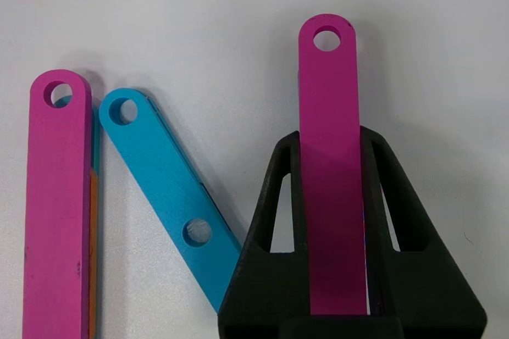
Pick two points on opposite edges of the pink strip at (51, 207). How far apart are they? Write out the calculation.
Physical size ≈ 2.1 cm
Endpoints: (26, 207), (88, 208)
Size in pixels = √((88 − 26)² + (208 − 207)²) = 62 px
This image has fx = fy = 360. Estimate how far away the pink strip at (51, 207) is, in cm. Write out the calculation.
Depth = focal length × physical size ÷ size in pixels = 360 × 2.1 ÷ 62 = 12.2 cm
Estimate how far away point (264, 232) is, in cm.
9.7
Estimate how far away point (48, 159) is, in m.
0.121
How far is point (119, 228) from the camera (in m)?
0.132
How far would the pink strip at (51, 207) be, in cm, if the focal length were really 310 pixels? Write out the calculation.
Depth = focal length × physical size ÷ size in pixels = 310 × 2.1 ÷ 62 = 10.5 cm
